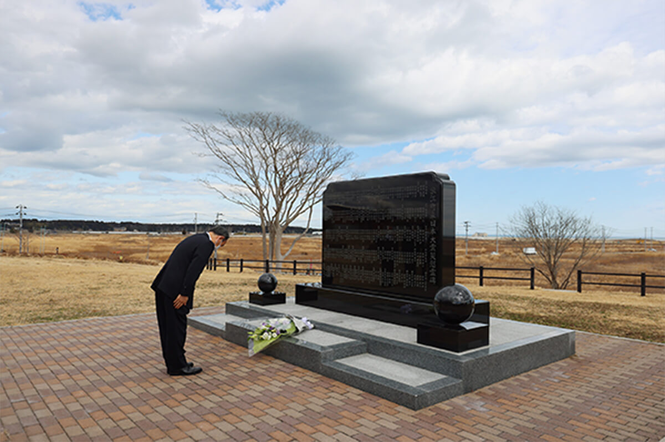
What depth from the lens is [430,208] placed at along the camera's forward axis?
7.81 metres

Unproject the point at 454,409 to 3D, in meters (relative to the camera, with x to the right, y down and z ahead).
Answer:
(1.43, 2.20, 5.24)

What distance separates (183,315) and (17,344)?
3.90 meters

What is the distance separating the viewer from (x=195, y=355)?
23.9 feet

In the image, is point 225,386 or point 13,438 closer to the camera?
point 13,438

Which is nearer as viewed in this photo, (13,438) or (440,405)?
(13,438)

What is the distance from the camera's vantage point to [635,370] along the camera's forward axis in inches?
274

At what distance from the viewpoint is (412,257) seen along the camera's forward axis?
8.11 meters

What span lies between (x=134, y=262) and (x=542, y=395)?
3388 cm

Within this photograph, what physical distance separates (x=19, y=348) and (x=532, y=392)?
8.09 meters

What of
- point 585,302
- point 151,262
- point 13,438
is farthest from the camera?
point 151,262

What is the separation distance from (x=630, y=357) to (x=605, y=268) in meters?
46.1

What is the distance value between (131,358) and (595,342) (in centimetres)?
852

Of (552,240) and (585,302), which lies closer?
(585,302)

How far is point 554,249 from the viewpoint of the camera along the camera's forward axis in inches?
1033

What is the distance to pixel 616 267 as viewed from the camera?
46344 mm

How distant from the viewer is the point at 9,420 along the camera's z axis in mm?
4625

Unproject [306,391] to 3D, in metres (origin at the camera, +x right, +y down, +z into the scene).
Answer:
(-0.33, 2.16, 5.69)

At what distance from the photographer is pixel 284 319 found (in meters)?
7.52

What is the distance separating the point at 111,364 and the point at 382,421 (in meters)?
4.26

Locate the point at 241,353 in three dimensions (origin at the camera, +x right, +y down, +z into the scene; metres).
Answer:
(-1.52, 2.21, 7.50)

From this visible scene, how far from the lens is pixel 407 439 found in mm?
4375

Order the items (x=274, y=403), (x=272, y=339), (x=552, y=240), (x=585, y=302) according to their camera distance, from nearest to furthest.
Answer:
(x=274, y=403) → (x=272, y=339) → (x=585, y=302) → (x=552, y=240)
